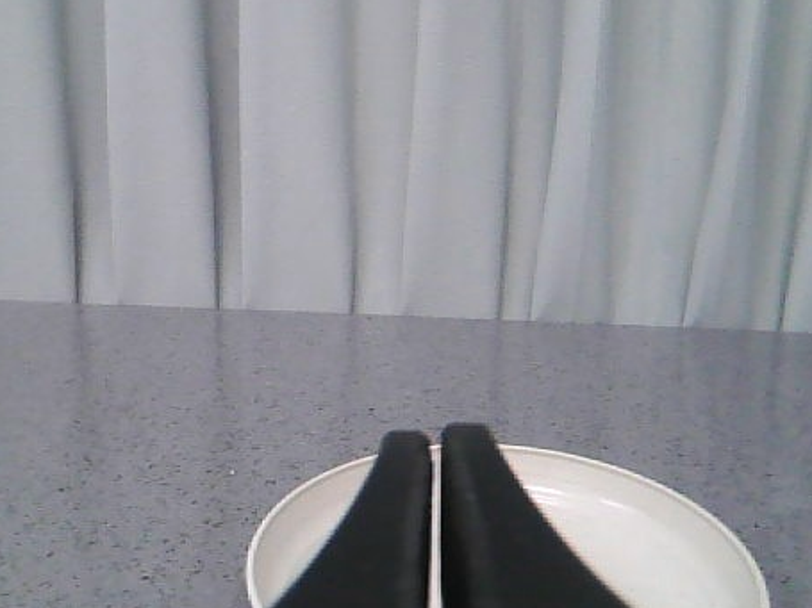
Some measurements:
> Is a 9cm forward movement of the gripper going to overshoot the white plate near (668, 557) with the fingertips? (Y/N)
N.
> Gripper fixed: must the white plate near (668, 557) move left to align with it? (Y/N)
Y.
